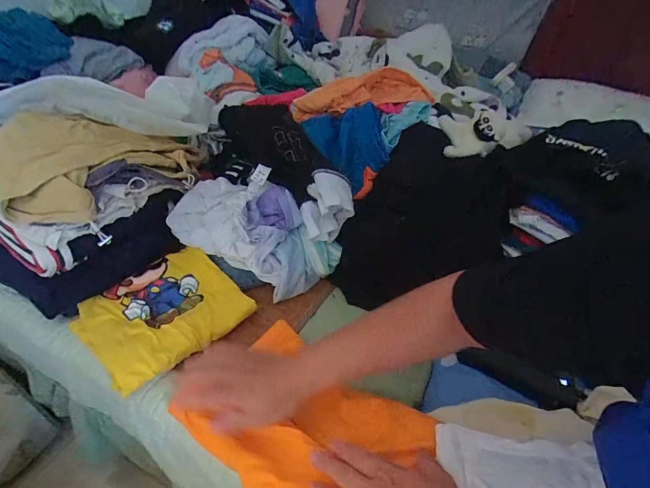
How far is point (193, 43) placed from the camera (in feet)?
3.46

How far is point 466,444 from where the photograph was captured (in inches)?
13.39

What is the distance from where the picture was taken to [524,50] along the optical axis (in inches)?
73.08

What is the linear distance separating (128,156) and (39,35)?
67.0cm

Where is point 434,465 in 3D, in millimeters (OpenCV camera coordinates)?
(104, 210, 323)

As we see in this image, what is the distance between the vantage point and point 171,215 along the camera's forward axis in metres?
0.61

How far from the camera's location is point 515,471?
30.8 cm

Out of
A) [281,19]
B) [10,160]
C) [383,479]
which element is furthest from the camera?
[281,19]

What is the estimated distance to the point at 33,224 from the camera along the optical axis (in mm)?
437

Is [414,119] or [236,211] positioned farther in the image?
[414,119]

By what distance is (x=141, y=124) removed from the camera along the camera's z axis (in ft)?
1.92

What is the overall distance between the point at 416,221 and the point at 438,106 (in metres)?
0.33

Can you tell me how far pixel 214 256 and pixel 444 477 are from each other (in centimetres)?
45.1

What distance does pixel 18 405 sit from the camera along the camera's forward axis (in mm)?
683

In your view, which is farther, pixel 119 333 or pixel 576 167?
pixel 576 167

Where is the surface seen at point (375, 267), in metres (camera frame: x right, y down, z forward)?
(0.091, 0.042, 0.615)

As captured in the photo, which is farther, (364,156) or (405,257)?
(364,156)

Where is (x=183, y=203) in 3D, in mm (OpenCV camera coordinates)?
(-252, -73, 609)

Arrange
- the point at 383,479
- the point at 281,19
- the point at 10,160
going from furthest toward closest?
the point at 281,19 > the point at 10,160 > the point at 383,479

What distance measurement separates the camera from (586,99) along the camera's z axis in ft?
4.47

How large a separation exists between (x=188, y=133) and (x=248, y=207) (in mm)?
165

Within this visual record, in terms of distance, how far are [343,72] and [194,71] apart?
495 mm

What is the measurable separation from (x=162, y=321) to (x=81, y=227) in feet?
0.55
